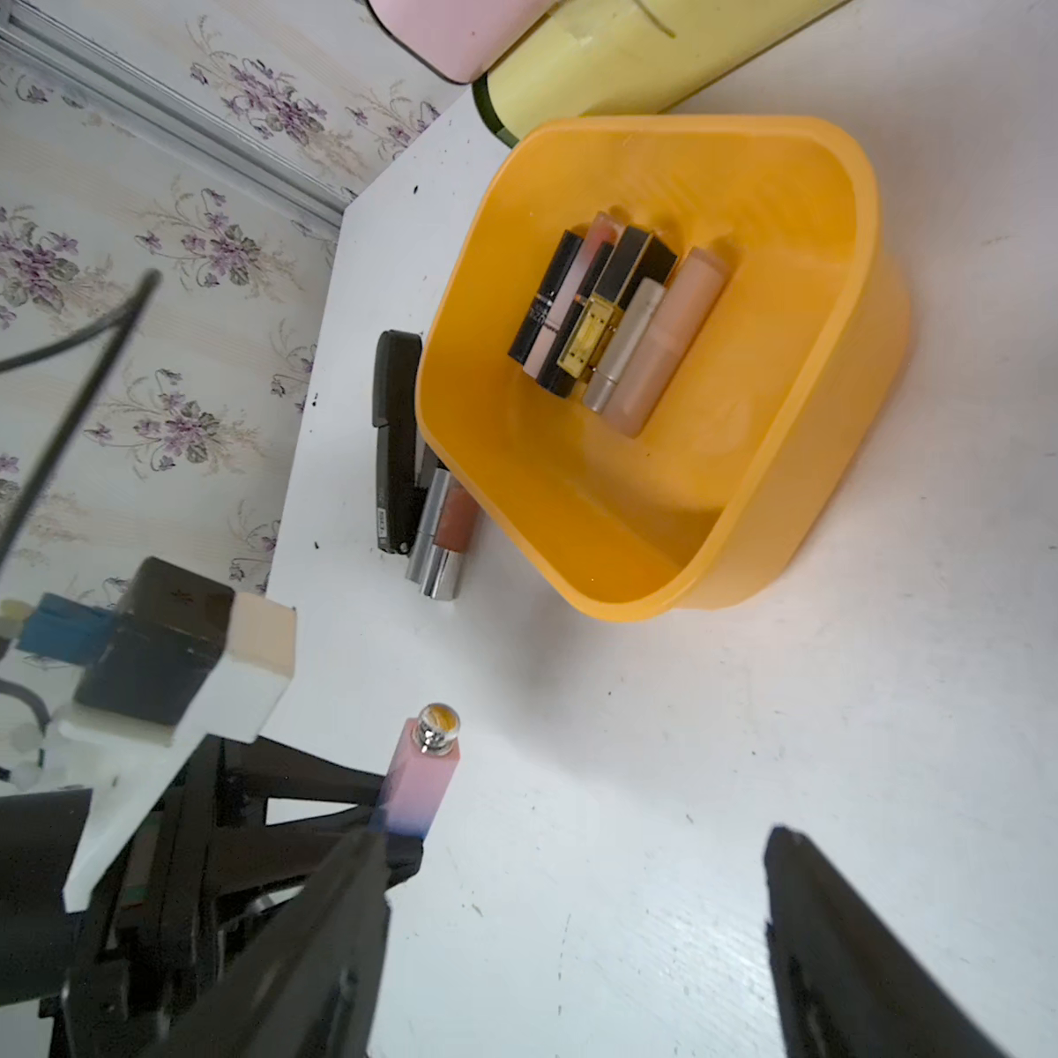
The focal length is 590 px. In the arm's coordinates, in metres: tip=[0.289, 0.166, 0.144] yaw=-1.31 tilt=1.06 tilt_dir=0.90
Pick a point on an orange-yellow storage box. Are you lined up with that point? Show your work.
Orange-yellow storage box: at (813, 512)
Spot straight below the gripper: (893, 802)
Gap right in the image ≈ -0.008 m
Gap up in the image ≈ 0.089 m
Image right, in the arm's axes = (cos(yaw), sin(yaw)) = (cos(-1.31), sin(-1.31)) = (0.258, -0.966)
Image up, in the arm's axes = (-sin(yaw), cos(yaw)) = (0.966, 0.258)
Move = gap right · image right + gap up · image up = -0.008 · (0.258, -0.966) + 0.089 · (0.966, 0.258) = (0.084, 0.031) m
Target = tip + move = (0.289, 0.166) + (0.084, 0.031) = (0.373, 0.197) m
Distance to move = √(0.084² + 0.031²) = 0.090 m
Lined up (within 0.02 m)? 0.090 ≥ 0.02, so no
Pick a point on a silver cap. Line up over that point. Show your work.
Silver cap: at (445, 537)
Spot straight below the gripper: (893, 802)
Gap right in the image ≈ -0.249 m
Gap up in the image ≈ 0.131 m
Image right, in the arm's axes = (cos(yaw), sin(yaw)) = (cos(-1.31), sin(-1.31)) = (0.258, -0.966)
Image up, in the arm's axes = (-sin(yaw), cos(yaw)) = (0.966, 0.258)
Move = gap right · image right + gap up · image up = -0.249 · (0.258, -0.966) + 0.131 · (0.966, 0.258) = (0.062, 0.274) m
Target = tip + move = (0.289, 0.166) + (0.062, 0.274) = (0.351, 0.440) m
Distance to move = √(0.062² + 0.274²) = 0.281 m
Already lined up (within 0.02 m)? 0.281 ≥ 0.02, so no
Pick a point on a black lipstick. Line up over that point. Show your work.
Black lipstick: at (534, 320)
Spot straight below the gripper: (893, 802)
Gap right in the image ≈ -0.157 m
Gap up in the image ≈ 0.237 m
Image right, in the arm's axes = (cos(yaw), sin(yaw)) = (cos(-1.31), sin(-1.31)) = (0.258, -0.966)
Image up, in the arm's axes = (-sin(yaw), cos(yaw)) = (0.966, 0.258)
Move = gap right · image right + gap up · image up = -0.157 · (0.258, -0.966) + 0.237 · (0.966, 0.258) = (0.188, 0.213) m
Target = tip + move = (0.289, 0.166) + (0.188, 0.213) = (0.477, 0.379) m
Distance to move = √(0.188² + 0.213²) = 0.284 m
Already lined up (within 0.02 m)? 0.284 ≥ 0.02, so no
